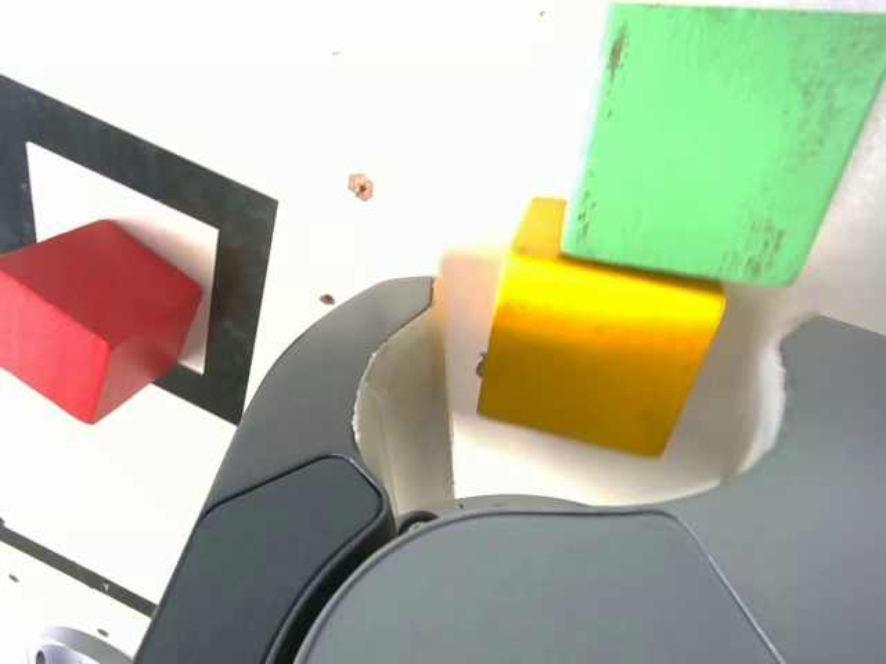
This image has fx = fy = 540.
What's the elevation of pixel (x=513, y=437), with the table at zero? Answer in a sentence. Its height is 0 mm.
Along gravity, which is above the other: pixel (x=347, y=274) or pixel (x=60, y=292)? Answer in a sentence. It's pixel (x=60, y=292).
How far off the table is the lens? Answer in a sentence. It's 135 mm up.
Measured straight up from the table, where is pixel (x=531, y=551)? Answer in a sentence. Its height is 96 mm.
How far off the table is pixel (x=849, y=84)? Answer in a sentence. It's 38 mm up.
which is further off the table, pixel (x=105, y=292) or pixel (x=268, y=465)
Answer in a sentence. Pixel (x=268, y=465) is higher.
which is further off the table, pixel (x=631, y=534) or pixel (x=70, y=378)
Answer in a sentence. It's pixel (x=631, y=534).
